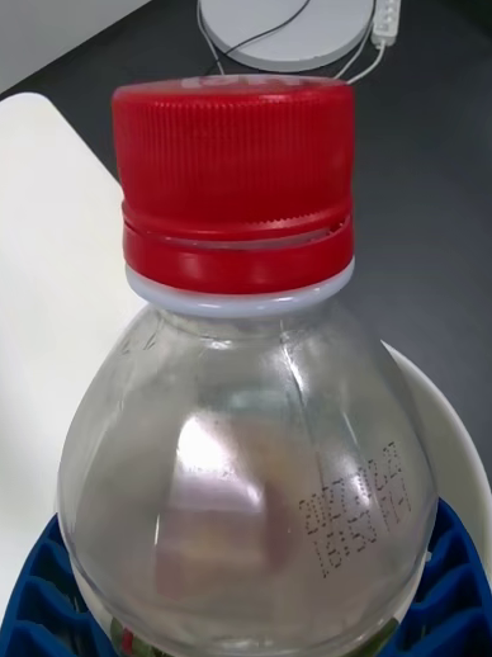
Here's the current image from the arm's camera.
[INFO] farther from lens, the surface at (x=472, y=310) or the surface at (x=387, y=136): surface at (x=387, y=136)
[INFO] viewer distance to the surface at (x=448, y=19) (meters): 1.58
[INFO] the surface at (x=354, y=78) vs the surface at (x=444, y=223) nearer camera: surface at (x=444, y=223)
[INFO] nearer to lens (the surface at (x=249, y=23) / the surface at (x=47, y=481)): surface at (x=47, y=481)
[INFO] distance from the surface at (x=47, y=481) to the surface at (x=354, y=78) (meters): 1.49
[INFO] Euclidean distance the surface at (x=249, y=23) to the surface at (x=387, y=136) (meters): 0.60
